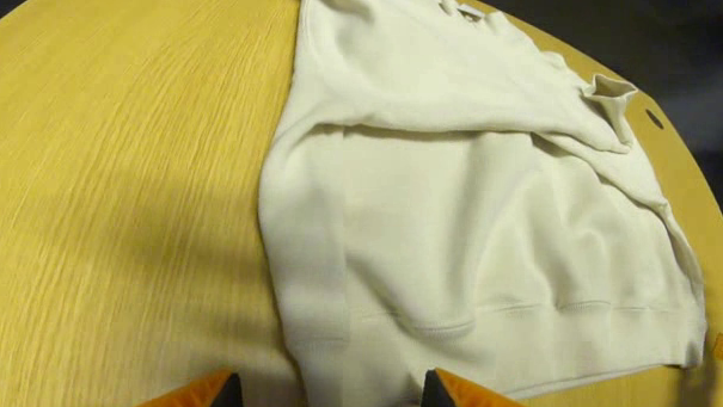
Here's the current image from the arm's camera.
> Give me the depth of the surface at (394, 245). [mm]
About 182 millimetres.
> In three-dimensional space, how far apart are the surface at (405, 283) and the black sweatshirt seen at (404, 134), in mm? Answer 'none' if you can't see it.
none
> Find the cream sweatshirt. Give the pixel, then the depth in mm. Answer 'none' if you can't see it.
(463, 217), 204 millimetres
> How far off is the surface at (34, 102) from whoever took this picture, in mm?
About 168 millimetres.
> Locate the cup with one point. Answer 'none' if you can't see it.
none
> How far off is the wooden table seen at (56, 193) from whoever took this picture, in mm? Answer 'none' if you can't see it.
About 148 millimetres.
